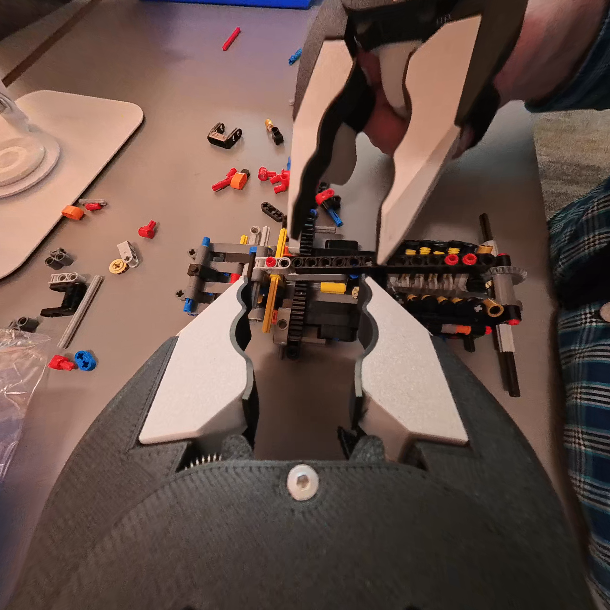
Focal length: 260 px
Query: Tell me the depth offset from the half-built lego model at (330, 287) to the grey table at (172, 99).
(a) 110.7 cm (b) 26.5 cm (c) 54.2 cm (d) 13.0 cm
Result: d
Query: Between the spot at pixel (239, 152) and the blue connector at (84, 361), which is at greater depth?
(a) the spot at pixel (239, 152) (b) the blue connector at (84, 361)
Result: a
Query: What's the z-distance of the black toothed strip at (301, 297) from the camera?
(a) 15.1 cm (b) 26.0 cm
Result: a
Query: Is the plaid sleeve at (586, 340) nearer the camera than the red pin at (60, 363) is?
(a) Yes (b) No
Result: a
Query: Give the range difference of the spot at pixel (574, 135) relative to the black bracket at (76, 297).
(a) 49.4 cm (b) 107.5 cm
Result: b
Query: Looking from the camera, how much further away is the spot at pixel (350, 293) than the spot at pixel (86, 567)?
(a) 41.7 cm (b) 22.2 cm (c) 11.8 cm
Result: c
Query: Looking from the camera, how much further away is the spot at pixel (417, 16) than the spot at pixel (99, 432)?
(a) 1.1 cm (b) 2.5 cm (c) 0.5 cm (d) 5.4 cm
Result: d
